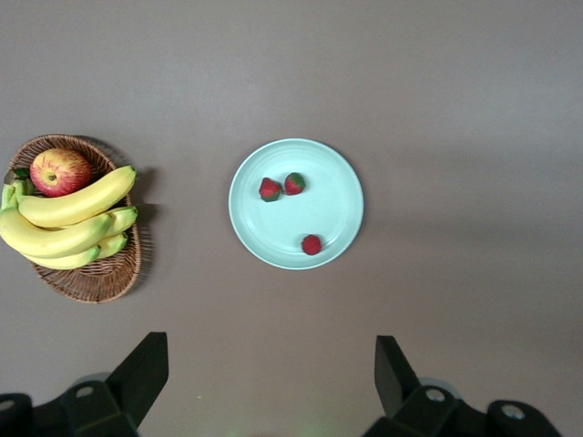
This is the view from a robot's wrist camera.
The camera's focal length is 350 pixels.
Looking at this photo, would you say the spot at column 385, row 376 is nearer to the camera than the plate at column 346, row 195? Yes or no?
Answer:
yes
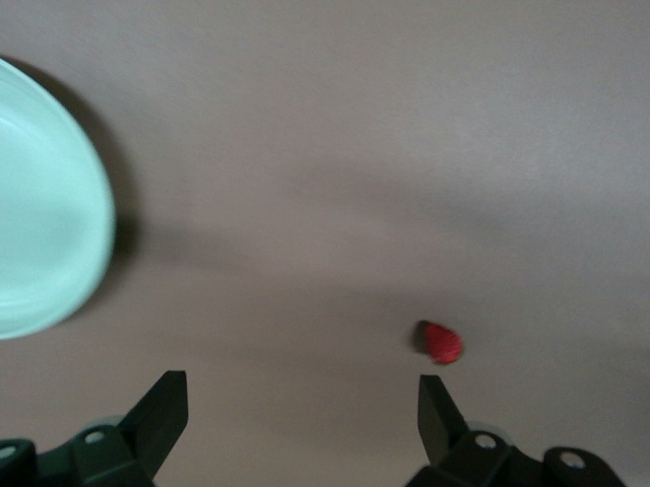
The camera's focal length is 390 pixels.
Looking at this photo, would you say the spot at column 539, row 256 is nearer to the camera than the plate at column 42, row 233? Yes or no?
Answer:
no
